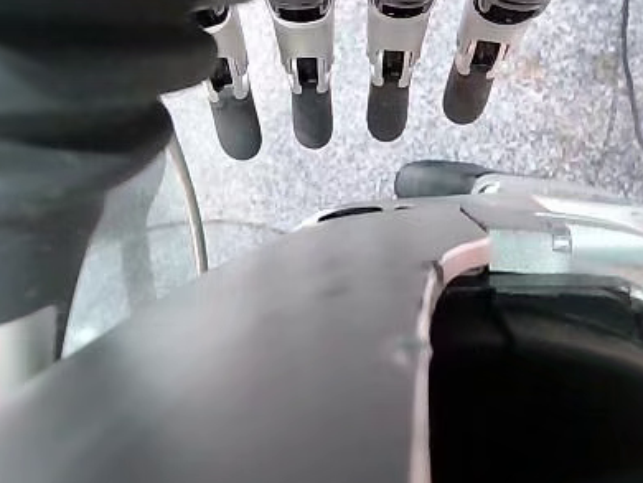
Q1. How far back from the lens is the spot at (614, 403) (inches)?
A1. That's 3.4 inches.

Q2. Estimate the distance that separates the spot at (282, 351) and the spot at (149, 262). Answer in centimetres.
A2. About 69.5 centimetres, straight-line.

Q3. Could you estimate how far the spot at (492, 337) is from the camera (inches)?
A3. Around 4.0 inches.

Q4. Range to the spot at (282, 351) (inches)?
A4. Around 3.5 inches.

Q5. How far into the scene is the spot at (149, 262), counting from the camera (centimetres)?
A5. Roughly 74.3 centimetres.

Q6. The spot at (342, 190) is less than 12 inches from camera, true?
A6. nope

